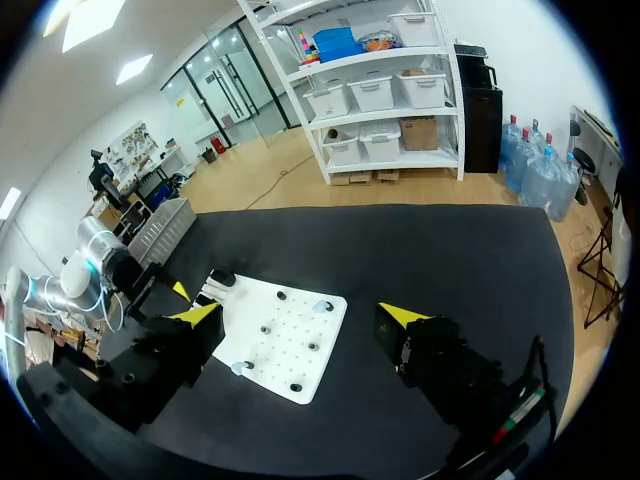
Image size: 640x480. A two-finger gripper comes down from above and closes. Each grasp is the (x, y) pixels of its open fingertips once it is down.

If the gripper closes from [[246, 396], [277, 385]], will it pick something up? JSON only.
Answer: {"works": false, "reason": "misses"}

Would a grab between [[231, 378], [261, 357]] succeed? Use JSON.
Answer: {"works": true}

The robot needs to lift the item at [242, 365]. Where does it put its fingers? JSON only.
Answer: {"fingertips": [[232, 373], [260, 362]]}

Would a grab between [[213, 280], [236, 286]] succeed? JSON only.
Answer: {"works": true}

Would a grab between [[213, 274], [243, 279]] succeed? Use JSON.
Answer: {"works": true}

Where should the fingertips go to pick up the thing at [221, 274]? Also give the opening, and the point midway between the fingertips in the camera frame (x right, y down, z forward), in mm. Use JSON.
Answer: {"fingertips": [[212, 285], [241, 273]], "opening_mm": 75, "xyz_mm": [-157, 90, 385]}

